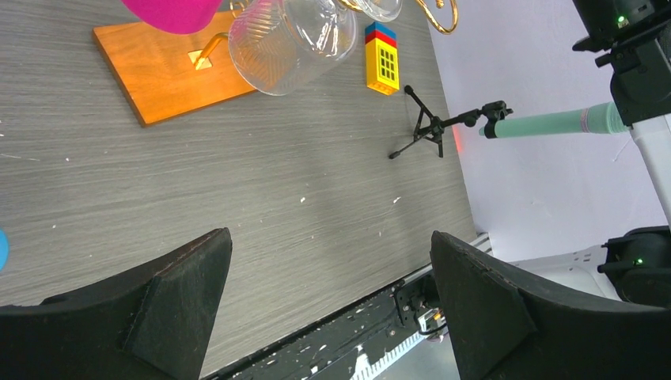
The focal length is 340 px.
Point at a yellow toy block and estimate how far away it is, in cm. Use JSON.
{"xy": [383, 82], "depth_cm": 69.1}
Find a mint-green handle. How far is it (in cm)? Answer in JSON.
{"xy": [597, 119], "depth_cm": 47.2}
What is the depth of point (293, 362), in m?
0.500
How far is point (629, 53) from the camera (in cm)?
30.7
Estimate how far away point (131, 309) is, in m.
0.077
